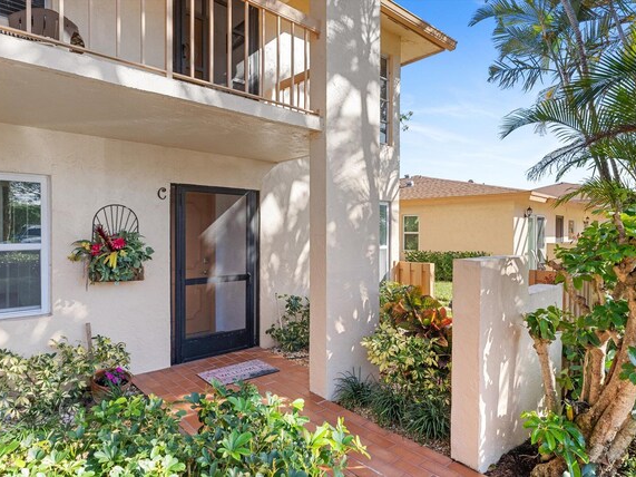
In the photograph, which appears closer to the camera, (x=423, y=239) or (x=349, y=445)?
(x=349, y=445)

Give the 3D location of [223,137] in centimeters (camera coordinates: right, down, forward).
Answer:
(-114, -122, 468)

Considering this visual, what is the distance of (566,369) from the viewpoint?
367 cm

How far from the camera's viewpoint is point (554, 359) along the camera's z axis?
3.61 meters

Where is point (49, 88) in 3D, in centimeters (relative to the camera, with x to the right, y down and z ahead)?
(-217, -121, 315)

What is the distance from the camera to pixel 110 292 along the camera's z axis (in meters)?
4.78

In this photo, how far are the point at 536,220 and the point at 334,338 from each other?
13200mm

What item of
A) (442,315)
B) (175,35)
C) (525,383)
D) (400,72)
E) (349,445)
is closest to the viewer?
(349,445)

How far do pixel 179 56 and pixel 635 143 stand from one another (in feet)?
17.4

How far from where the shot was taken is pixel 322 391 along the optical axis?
430 centimetres

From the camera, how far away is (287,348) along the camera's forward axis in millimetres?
5903

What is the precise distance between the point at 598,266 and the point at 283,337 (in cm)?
434

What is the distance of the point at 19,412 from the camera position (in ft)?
12.1

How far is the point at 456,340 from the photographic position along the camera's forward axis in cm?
311

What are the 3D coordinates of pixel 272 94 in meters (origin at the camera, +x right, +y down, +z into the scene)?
(-0.73, -2.32, 6.22)

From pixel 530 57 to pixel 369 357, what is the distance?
763 cm

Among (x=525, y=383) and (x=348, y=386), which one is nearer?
(x=525, y=383)

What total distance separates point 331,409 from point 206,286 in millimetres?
2602

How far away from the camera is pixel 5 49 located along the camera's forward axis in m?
2.63

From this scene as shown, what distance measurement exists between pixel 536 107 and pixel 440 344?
327 centimetres

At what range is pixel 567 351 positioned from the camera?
11.5 ft

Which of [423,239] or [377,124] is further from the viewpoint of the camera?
[423,239]

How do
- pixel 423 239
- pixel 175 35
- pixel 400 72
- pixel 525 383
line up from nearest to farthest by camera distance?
pixel 525 383, pixel 175 35, pixel 400 72, pixel 423 239
